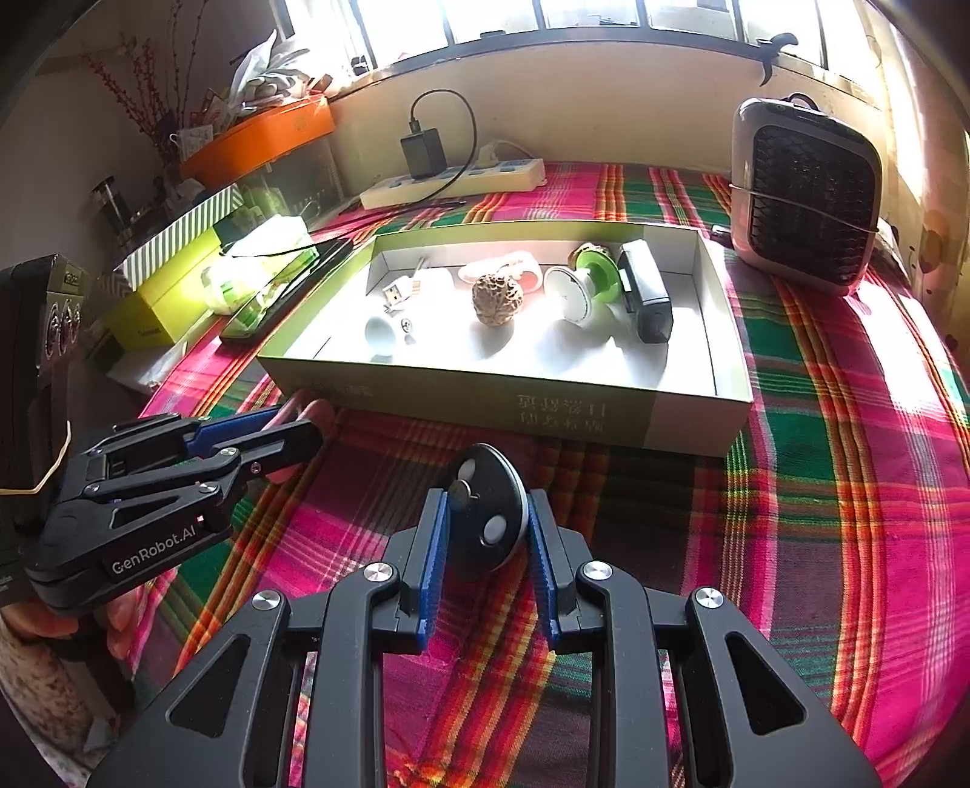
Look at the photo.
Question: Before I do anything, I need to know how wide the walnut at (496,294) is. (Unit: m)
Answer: roughly 0.028m

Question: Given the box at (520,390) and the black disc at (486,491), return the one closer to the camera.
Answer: the black disc

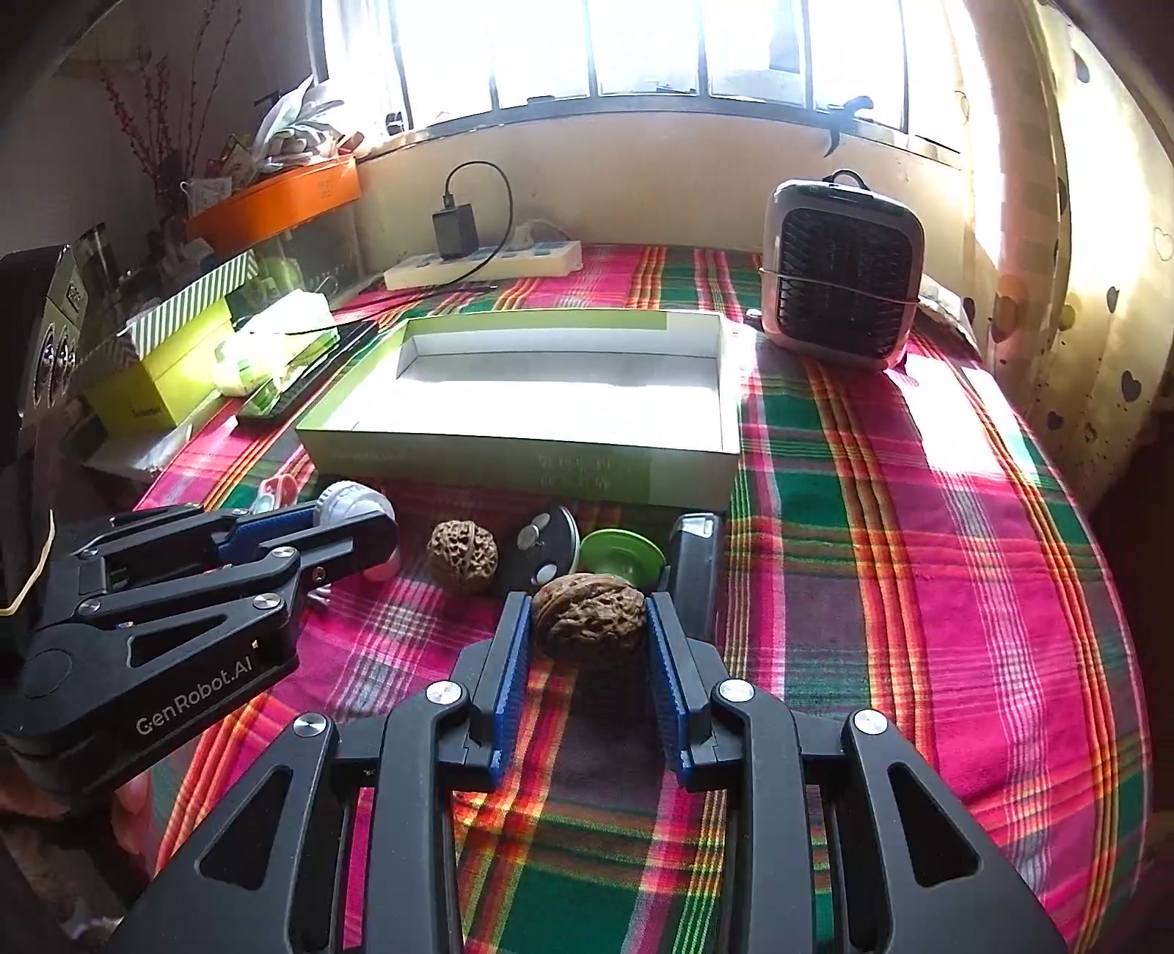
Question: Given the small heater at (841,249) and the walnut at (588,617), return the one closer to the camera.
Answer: the walnut

